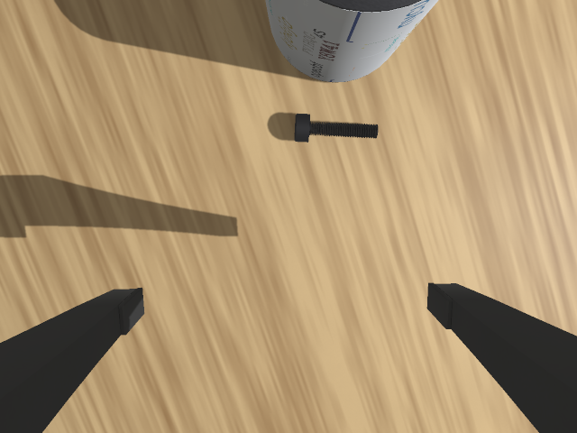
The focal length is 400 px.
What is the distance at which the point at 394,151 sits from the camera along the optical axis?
0.23m

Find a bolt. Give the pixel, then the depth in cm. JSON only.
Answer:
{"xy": [331, 129], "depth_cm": 21.5}

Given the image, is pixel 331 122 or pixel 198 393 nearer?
pixel 331 122

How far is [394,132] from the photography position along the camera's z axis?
22.5 centimetres

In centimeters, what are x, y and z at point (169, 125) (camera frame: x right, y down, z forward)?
(-6.8, -5.2, 22.7)

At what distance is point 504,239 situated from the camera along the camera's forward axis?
232 millimetres

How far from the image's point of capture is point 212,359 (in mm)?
245

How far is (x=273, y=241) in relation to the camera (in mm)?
235

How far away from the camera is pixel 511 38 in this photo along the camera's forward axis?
21.8 cm

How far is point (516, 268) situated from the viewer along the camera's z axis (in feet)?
0.77

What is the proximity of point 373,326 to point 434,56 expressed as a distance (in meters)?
0.16

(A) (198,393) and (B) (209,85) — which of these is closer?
(B) (209,85)

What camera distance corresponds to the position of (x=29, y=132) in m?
0.23

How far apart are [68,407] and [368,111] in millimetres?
257

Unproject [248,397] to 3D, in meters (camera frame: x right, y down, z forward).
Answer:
(-0.025, 0.112, 0.247)

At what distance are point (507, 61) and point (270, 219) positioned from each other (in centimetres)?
15.8

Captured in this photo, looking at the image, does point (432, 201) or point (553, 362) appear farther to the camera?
point (432, 201)

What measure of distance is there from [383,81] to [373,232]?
8.5cm
